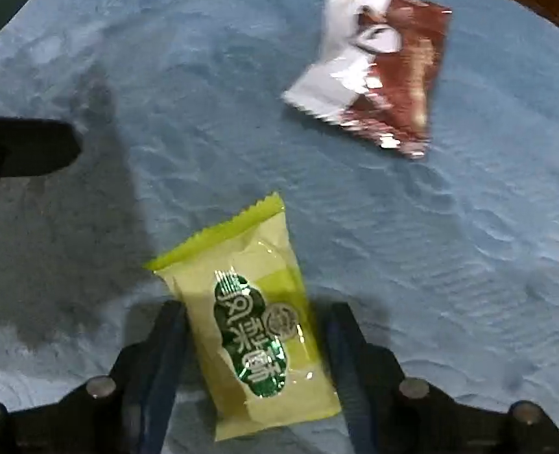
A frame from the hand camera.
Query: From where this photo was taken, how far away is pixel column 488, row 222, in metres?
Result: 0.131 metres.
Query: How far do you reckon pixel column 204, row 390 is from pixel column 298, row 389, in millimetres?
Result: 34 millimetres.
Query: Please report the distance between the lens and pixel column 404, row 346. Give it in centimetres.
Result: 12.4 centimetres.
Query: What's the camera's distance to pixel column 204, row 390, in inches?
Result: 5.0 inches.
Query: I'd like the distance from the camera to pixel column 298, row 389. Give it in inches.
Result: 4.6 inches.
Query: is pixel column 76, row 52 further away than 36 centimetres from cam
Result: No.
